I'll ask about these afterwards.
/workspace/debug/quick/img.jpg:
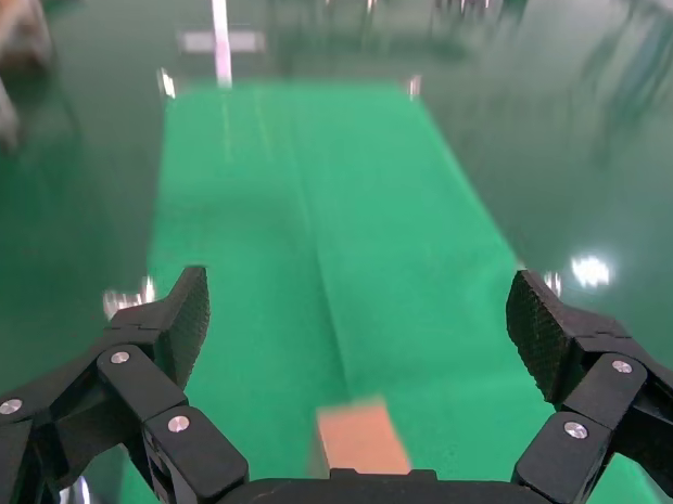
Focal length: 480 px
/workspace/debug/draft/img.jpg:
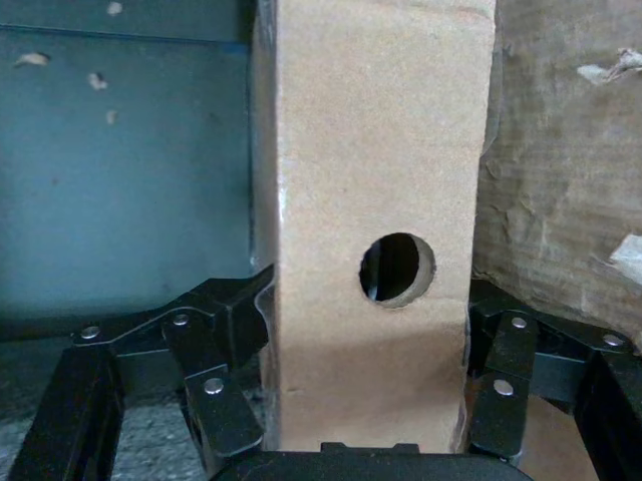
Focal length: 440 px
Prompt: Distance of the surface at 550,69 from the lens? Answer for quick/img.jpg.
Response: About 2.63 m

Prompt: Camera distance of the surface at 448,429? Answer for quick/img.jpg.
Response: About 0.58 m

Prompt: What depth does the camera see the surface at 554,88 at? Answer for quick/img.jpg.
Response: About 2.48 m

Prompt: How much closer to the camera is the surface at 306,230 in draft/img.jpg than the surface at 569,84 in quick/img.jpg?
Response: 2.40 m

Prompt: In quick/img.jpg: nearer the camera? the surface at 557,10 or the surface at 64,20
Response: The surface at 64,20

